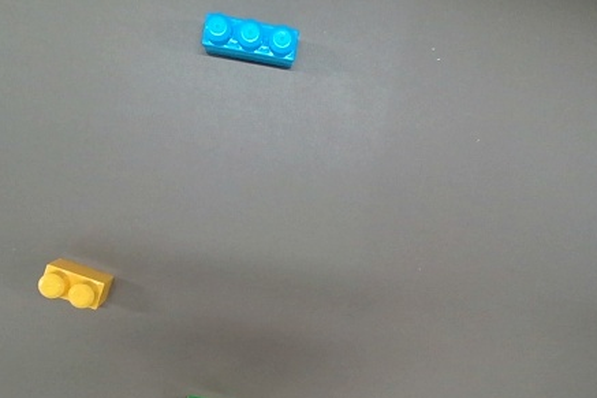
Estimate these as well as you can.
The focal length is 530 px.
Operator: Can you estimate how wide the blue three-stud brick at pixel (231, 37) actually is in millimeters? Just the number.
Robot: 41
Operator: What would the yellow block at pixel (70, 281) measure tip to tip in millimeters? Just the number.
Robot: 67
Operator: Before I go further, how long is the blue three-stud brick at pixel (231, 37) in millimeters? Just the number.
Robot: 93
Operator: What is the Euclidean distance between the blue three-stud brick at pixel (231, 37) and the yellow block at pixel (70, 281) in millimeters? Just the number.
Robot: 300
